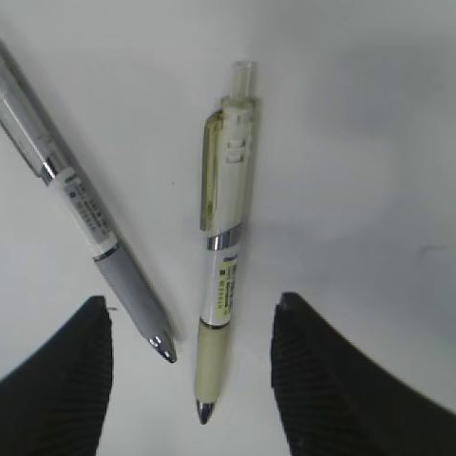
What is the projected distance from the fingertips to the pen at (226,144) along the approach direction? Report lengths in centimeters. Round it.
4 cm.
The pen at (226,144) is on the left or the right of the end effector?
Right.
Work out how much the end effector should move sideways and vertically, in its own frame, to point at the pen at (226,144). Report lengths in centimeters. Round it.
Right: 1 cm, then up: 3 cm.
